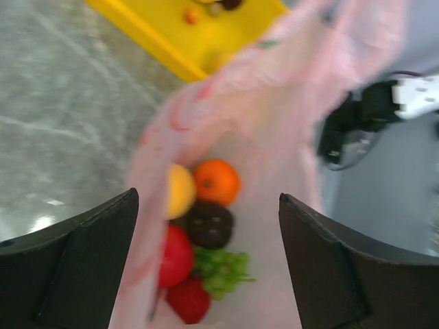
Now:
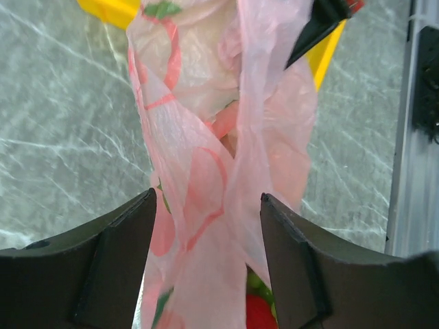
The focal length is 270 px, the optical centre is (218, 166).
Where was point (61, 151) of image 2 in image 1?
[33, 130]
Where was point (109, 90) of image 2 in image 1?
[87, 77]
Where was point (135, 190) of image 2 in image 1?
[107, 177]
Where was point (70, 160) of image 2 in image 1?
[43, 141]
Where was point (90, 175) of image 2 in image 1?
[65, 158]
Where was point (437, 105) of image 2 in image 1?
[335, 140]
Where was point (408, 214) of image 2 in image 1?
hidden
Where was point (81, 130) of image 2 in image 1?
[57, 113]
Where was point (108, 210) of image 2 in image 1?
[80, 193]
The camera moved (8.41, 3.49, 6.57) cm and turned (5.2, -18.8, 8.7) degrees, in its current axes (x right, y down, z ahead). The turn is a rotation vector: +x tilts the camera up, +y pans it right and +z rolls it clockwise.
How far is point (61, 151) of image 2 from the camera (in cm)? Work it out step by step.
Same point in image 1: (33, 130)
Lens distortion: small
Corrected for the turn = (33, 130) rotated by (-5.2, 18.8, -8.7) degrees = (142, 176)
Parallax in x = 142 − 61 = 81 px
Pixels from centre = 142 − 218 = -76 px
Depth = (focal length × move right − pixels from centre × move ahead) / parallax = (270 × 8.41 − (-76) × 6.57) / 81 = (2270.7 − (-499.32)) / 81 = 2770.02 / 81 = 34.2 cm
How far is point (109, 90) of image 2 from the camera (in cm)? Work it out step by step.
Same point in image 1: (87, 77)
Lens distortion: small
Corrected for the turn = (87, 77) rotated by (-5.2, 18.8, -8.7) degrees = (177, 123)
Parallax in x = 177 − 109 = 68 px
Pixels from centre = 177 − 218 = -41 px
Depth = (focal length × move right − pixels from centre × move ahead) / parallax = (270 × 8.41 − (-41) × 6.57) / 68 = (2270.7 − (-269.37)) / 68 = 2540.07 / 68 = 37.4 cm
